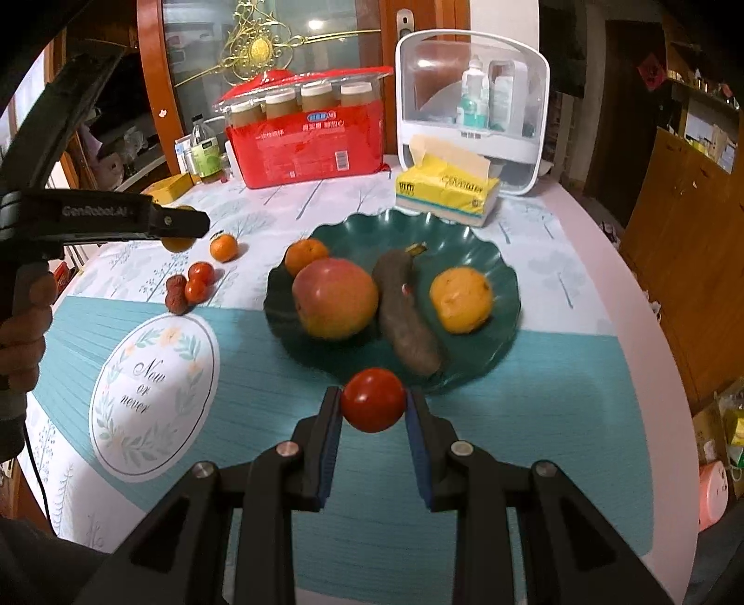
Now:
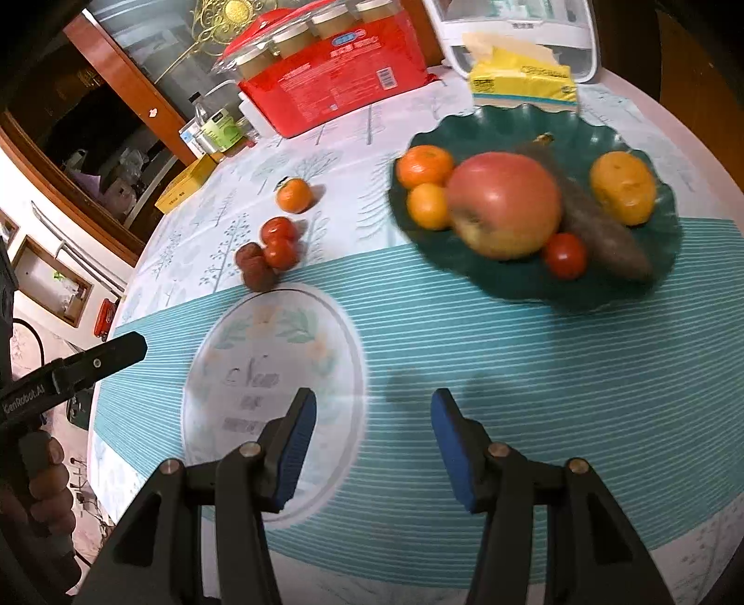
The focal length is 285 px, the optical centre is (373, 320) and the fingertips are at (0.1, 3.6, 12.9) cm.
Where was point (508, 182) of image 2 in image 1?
[331, 285]
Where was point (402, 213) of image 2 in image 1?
[275, 288]
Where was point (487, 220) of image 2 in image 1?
[309, 309]
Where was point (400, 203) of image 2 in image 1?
[278, 280]
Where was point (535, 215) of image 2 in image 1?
[344, 313]
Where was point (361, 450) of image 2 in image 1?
[196, 441]
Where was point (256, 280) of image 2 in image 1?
[173, 305]
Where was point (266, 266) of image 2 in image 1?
[183, 297]
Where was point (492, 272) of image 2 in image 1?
[309, 346]
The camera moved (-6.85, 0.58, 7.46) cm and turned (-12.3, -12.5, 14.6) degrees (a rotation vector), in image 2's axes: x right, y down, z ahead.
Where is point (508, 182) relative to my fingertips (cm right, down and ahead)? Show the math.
Match in image 1: (331, 285)
Lens distortion: too large to triangulate
Depth ≈ 12.0 cm
Right of the camera ≈ 6.8 cm
Down from the camera ≈ -7.0 cm
Offset = (right, down, depth) - fingertips = (6.8, -7.0, 12.0) - (0.1, 3.6, 12.9) = (6.7, -10.6, -0.9) cm
Between the fingers? no
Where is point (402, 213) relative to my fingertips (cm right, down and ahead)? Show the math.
Match in image 1: (275, 288)
Lens distortion: too large to triangulate
Depth ≈ 19.0 cm
Right of the camera ≈ 2.1 cm
Down from the camera ≈ -7.5 cm
Offset = (right, down, depth) - fingertips = (2.1, -7.5, 19.0) - (0.1, 3.6, 12.9) = (2.0, -11.1, 6.1) cm
Between the fingers? no
